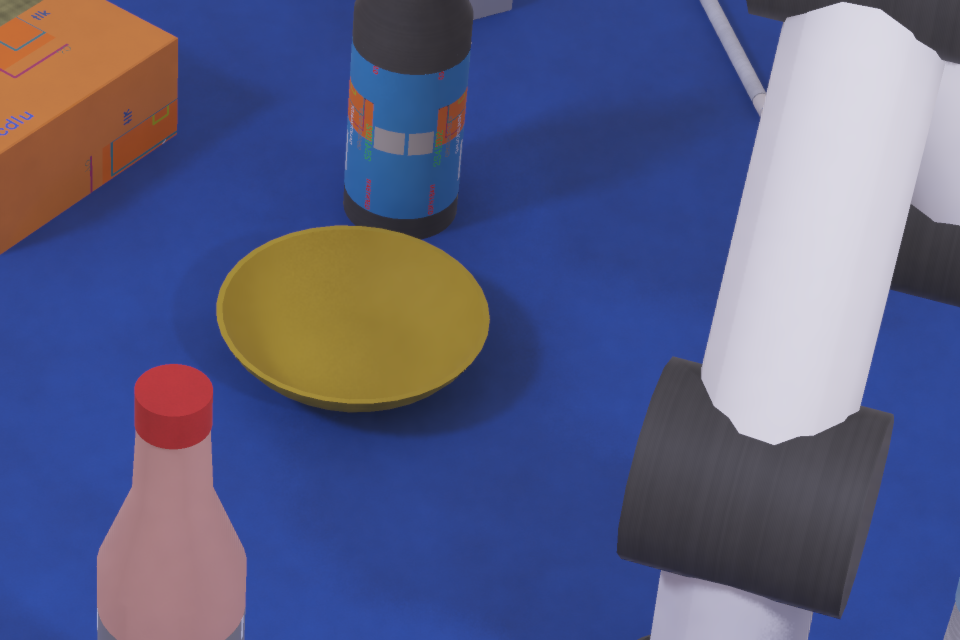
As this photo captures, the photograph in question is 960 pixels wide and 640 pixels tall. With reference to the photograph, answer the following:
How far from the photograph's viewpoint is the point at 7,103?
1.59m

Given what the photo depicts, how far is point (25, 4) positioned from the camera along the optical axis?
9.594ft

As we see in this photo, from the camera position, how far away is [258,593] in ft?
4.69

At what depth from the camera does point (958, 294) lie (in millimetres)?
1313

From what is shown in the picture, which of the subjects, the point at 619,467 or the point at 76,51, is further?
the point at 76,51

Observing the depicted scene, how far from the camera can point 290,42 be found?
175.8 centimetres

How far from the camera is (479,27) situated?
1.78m

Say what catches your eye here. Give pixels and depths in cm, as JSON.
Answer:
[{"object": "bowl", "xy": [352, 317], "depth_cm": 157.5}]

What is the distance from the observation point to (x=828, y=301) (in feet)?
3.96

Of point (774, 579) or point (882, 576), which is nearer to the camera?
point (774, 579)

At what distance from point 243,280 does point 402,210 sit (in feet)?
0.34

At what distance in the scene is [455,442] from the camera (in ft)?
4.97

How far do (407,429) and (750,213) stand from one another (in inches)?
13.62

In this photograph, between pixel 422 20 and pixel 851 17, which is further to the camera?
pixel 422 20

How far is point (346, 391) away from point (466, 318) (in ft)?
0.24

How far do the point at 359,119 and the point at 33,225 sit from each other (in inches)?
7.04

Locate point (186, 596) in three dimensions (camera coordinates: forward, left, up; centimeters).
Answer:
(122.3, 11.6, -10.9)

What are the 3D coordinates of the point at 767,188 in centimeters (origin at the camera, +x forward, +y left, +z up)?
(121.1, -11.2, 5.1)
